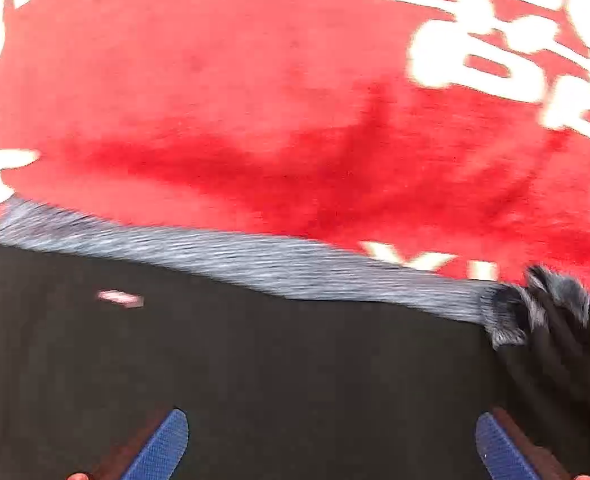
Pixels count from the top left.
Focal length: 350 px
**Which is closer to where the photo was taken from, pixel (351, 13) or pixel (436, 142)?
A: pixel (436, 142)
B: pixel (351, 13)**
B: pixel (351, 13)

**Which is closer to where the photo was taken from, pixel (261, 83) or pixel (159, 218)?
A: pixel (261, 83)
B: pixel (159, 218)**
A: pixel (261, 83)

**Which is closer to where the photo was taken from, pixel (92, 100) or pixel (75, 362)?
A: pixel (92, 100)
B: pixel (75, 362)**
B: pixel (75, 362)

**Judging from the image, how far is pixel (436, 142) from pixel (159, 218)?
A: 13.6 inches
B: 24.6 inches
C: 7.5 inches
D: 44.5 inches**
C: 7.5 inches

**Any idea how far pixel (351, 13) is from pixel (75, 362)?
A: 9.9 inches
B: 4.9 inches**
A: 9.9 inches

